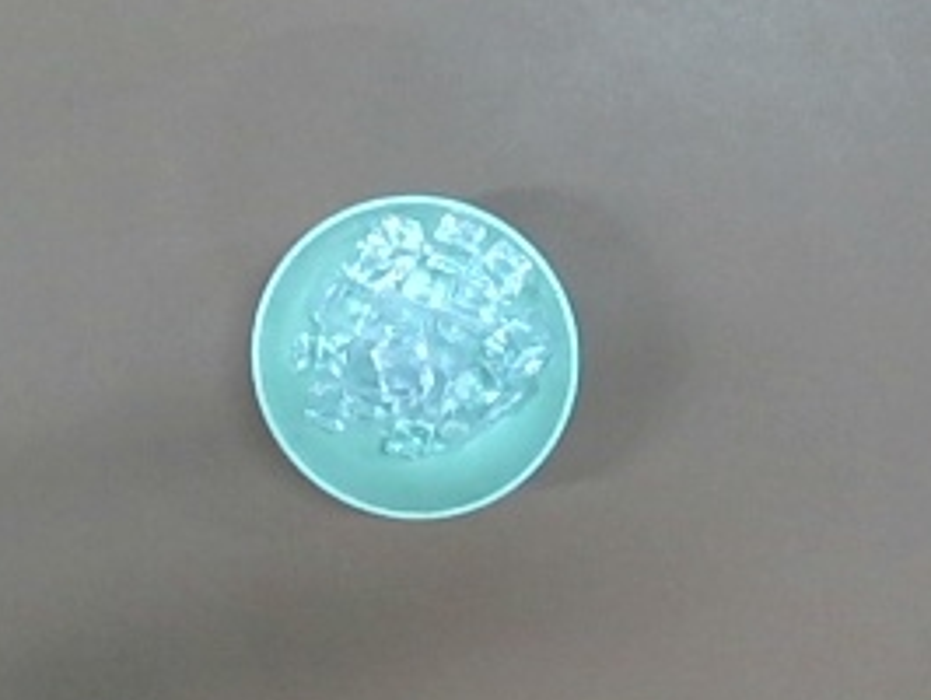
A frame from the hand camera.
In physical terms, which is narrower: the ice or the pale green bowl near <302, 428>?
A) the pale green bowl
B) the ice
B
What is the camera-frame offset (left/right, up/down, forward/back) of the pale green bowl near <302, 428> relative to the ice near <421, 337>?
A) right 50 mm, then up 39 mm, then back 5 mm
B) right 50 mm, then down 39 mm, then back 5 mm
C) left 50 mm, then up 39 mm, then back 5 mm
D) left 50 mm, then down 39 mm, then back 5 mm
D
